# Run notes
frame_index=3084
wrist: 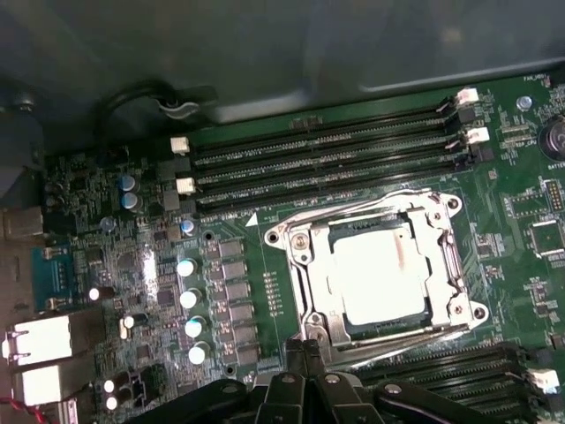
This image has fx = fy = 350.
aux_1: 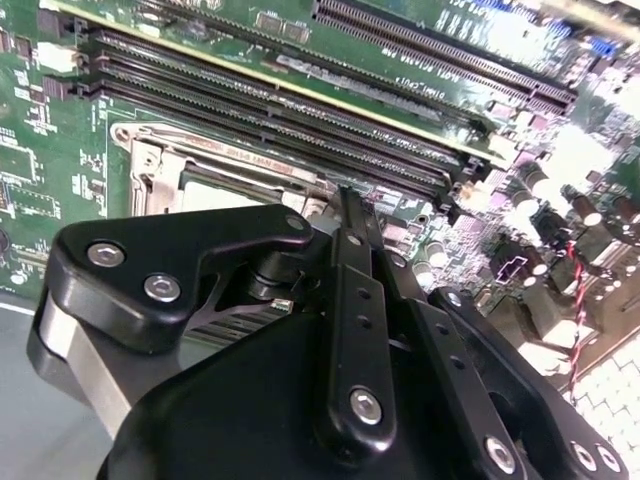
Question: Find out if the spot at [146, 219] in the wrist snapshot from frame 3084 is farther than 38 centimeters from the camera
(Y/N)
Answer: N

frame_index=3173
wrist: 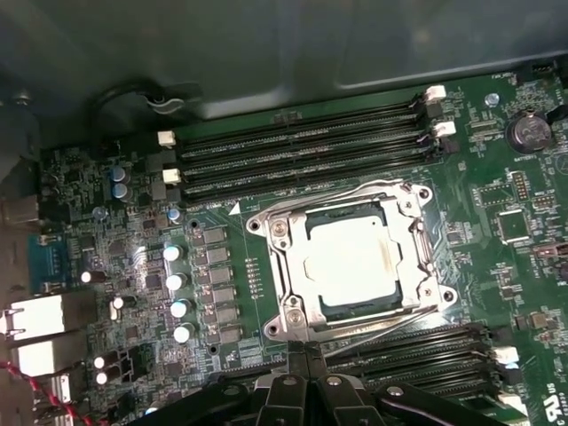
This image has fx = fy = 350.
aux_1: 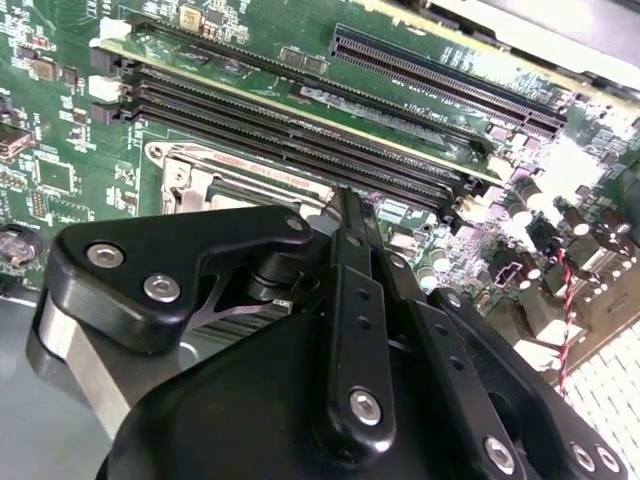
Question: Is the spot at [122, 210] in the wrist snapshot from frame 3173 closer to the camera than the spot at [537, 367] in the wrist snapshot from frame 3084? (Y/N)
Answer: N

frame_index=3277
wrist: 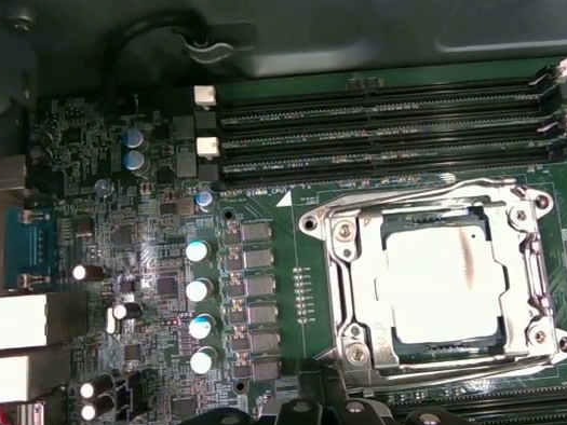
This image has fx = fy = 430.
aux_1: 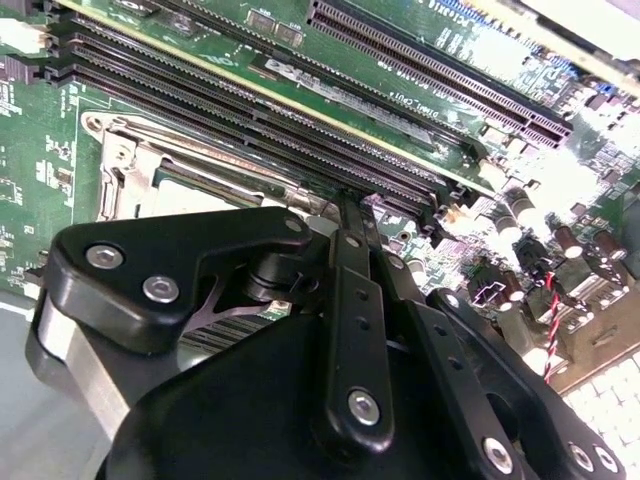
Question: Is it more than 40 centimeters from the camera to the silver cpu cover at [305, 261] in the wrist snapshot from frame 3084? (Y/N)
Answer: N

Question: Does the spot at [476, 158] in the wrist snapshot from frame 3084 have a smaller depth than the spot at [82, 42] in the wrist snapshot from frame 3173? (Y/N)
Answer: N

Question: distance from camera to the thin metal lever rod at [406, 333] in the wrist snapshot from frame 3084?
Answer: Around 16.8 centimeters

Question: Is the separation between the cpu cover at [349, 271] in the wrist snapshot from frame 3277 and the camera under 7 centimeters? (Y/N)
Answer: N

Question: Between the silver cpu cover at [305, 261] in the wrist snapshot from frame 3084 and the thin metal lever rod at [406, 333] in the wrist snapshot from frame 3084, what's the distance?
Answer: Around 6.0 centimeters

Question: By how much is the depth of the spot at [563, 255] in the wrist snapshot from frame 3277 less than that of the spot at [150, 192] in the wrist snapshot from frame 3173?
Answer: 2.5 centimeters

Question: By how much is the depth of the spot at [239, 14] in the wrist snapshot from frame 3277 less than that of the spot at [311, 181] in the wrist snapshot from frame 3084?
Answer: 3.5 centimeters

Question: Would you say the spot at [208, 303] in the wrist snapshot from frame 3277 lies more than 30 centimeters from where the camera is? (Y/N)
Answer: N

